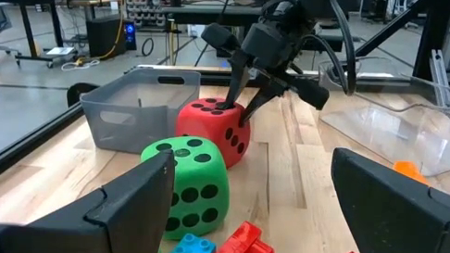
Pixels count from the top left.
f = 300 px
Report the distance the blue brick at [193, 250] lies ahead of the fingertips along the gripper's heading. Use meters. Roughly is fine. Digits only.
0.11
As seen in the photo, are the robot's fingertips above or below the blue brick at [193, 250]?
above
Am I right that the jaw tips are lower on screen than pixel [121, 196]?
no
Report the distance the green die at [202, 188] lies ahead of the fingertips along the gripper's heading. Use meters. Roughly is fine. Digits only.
0.14
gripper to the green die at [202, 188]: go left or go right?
left
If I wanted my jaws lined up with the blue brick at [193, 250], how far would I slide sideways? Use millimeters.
left: 41
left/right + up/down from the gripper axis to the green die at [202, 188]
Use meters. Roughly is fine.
left: 0.04, then down: 0.11
